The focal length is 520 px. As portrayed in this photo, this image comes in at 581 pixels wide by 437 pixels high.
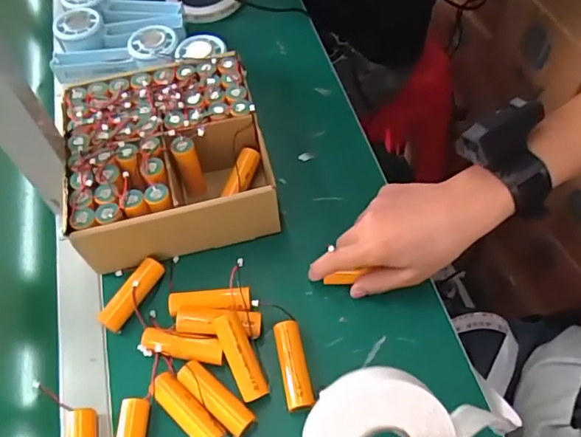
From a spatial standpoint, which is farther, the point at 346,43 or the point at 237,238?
the point at 346,43

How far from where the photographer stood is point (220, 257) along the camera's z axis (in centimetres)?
51.0

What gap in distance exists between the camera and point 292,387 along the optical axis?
0.417 m

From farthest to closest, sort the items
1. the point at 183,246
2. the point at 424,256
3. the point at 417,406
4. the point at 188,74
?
the point at 188,74, the point at 183,246, the point at 424,256, the point at 417,406

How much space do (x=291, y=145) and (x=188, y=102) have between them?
0.123 m

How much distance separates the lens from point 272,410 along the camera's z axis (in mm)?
423

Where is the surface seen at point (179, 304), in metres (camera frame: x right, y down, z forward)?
(-0.097, 0.075, 0.458)

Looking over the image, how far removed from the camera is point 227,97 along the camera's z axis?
52.2 centimetres

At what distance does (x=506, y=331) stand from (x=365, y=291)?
0.583 ft

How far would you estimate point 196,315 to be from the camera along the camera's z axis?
0.448 metres

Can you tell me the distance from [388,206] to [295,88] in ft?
0.804

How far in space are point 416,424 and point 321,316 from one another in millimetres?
153

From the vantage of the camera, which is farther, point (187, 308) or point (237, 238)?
point (237, 238)

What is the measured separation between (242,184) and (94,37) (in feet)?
0.908

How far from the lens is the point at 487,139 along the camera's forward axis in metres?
0.392

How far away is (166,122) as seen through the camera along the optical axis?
504 millimetres

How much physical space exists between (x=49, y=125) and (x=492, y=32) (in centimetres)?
79.0

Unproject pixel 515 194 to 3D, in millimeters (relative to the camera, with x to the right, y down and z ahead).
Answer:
(179, -19, 417)

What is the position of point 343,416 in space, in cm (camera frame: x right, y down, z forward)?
(3.3, 12.4, 32.9)

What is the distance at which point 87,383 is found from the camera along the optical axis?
0.449m

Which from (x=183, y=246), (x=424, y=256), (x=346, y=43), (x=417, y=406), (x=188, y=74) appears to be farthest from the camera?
(x=346, y=43)

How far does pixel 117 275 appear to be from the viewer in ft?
1.631

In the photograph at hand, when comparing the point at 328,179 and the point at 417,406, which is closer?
the point at 417,406
